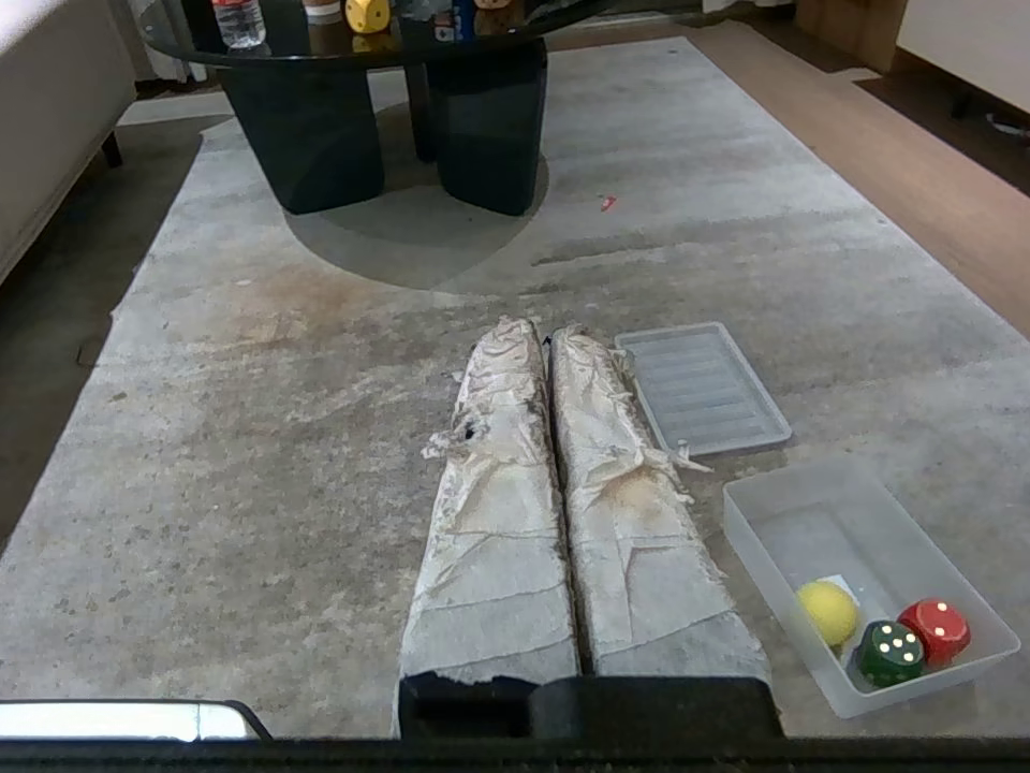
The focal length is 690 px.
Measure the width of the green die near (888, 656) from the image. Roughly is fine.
0.06 m.
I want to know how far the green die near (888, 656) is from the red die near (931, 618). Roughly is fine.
0.07 m.
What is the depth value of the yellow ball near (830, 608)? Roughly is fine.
0.72 m.
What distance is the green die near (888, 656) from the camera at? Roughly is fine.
0.68 m.
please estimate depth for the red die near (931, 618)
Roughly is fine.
0.70 m.
